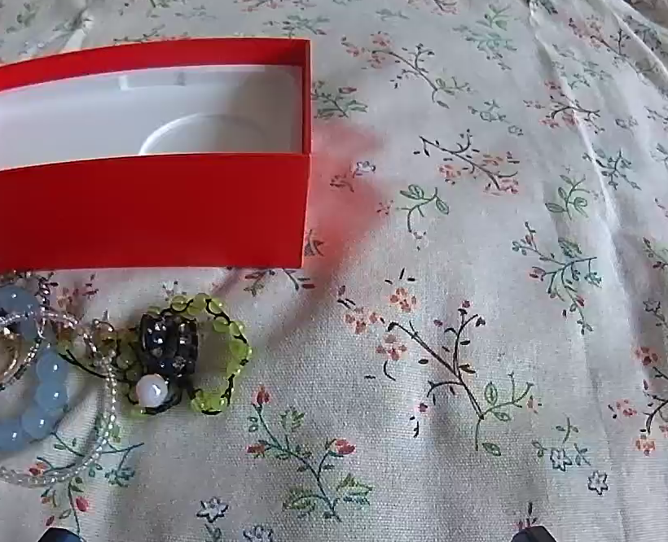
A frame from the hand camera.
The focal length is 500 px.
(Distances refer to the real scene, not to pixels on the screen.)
distance from point 380,385 to point 591,382? -> About 8.9 centimeters
How far back from the lens is point 380,385? -> About 17.1 centimeters
Give the depth of the white pearl bead located at 152,392 relative to the camera. -> About 16.2 centimeters
Along the viewing direction, how far away is point 591,382? -> About 18.0 centimeters
Distance, the white pearl bead located at 152,392 to point 37,358? -> About 5.4 centimeters
Please estimate how far point 189,209 lies from point 272,51. -> About 9.5 centimeters
Find out if point 272,51 is farther than 34 centimeters from the camera -> No
